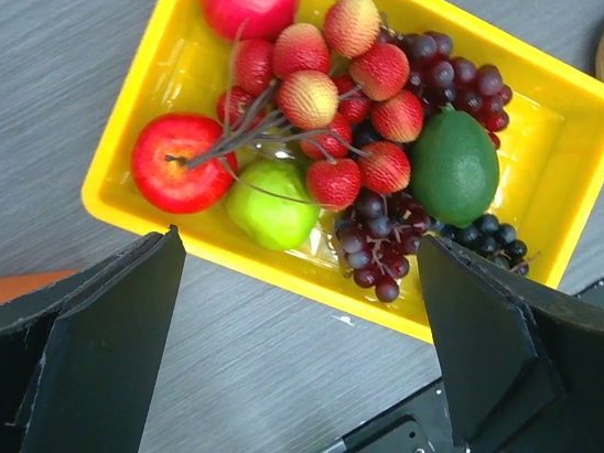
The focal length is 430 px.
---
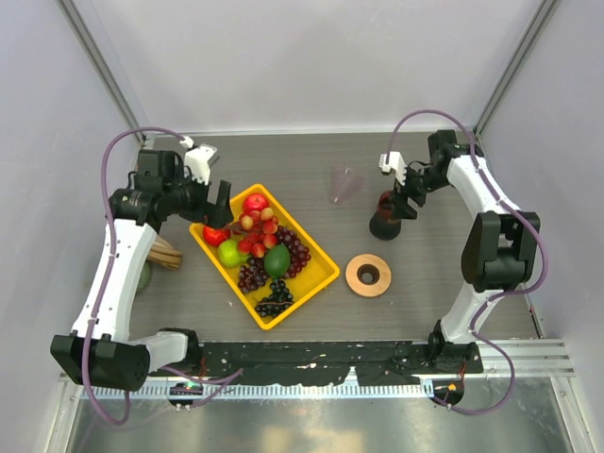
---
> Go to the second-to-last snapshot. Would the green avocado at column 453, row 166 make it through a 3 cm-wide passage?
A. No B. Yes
A
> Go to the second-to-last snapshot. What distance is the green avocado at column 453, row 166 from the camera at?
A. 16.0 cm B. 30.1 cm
B
